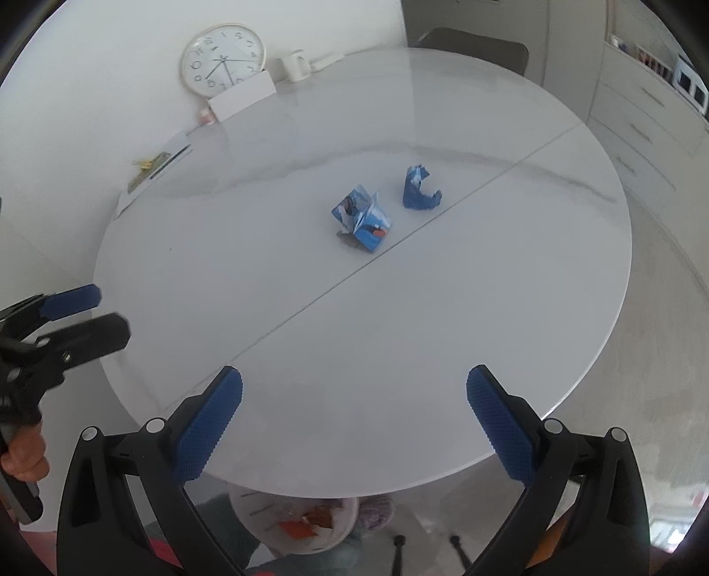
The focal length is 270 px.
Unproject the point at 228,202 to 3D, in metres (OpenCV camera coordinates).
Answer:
(-0.208, -0.153, 0.405)

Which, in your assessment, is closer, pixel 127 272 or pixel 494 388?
pixel 494 388

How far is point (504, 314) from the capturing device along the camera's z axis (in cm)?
24.4

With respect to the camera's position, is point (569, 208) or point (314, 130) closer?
point (569, 208)

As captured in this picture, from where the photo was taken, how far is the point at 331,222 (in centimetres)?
33.6

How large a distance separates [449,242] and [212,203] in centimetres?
38.8

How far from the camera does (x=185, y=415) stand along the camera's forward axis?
72 mm

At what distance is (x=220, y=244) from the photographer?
0.364 meters

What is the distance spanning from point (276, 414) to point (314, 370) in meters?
0.060

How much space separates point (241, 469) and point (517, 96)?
846 mm

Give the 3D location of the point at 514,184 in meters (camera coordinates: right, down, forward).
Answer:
(0.226, -0.154, 0.313)

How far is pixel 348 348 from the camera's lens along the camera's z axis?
262 mm

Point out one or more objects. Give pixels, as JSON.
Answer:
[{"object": "white bin", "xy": [301, 519]}]

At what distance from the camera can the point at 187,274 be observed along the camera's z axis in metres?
0.353

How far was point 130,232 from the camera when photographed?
1.530ft

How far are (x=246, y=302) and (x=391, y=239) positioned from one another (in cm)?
18.6

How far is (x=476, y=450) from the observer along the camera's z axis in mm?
196
